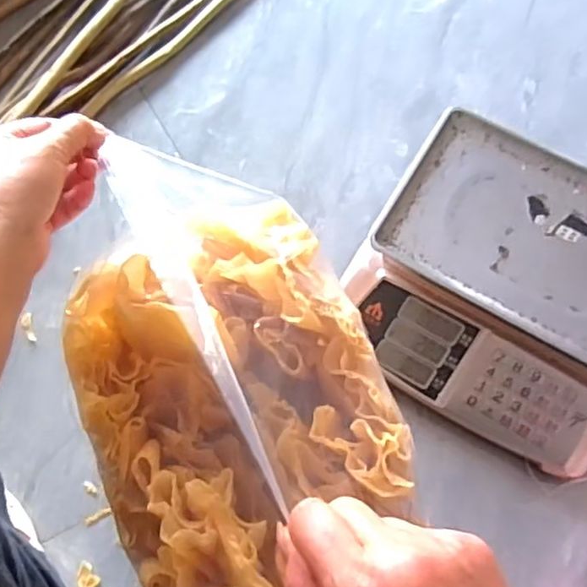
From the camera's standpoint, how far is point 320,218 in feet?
2.936

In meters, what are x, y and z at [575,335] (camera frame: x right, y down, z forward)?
(0.307, 0.048, 0.758)

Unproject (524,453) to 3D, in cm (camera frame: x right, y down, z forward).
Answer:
(25.7, 18.4, 76.5)

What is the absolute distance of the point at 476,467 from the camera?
784 millimetres

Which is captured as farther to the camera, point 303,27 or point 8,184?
point 303,27

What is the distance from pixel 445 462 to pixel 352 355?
467 millimetres

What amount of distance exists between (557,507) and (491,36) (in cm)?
70.3

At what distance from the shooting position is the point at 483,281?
765 mm

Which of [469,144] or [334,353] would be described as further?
[469,144]

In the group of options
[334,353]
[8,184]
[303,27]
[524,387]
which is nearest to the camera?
[8,184]

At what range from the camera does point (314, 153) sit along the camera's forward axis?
36.76 inches

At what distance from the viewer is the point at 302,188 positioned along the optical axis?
2.986 ft

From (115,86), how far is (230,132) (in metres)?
0.187

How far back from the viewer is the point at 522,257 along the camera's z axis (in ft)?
2.595

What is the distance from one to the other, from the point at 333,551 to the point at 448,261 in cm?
55.7

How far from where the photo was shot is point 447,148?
0.838m

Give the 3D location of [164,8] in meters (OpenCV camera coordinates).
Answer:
(-0.211, -0.454, 0.992)

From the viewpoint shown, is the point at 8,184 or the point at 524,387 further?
the point at 524,387

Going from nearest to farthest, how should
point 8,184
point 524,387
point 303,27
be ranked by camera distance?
point 8,184 < point 524,387 < point 303,27

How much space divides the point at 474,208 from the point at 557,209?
100 mm

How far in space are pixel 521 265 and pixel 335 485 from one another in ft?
1.655

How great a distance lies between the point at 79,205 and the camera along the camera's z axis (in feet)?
1.290

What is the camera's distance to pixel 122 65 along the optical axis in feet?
3.076
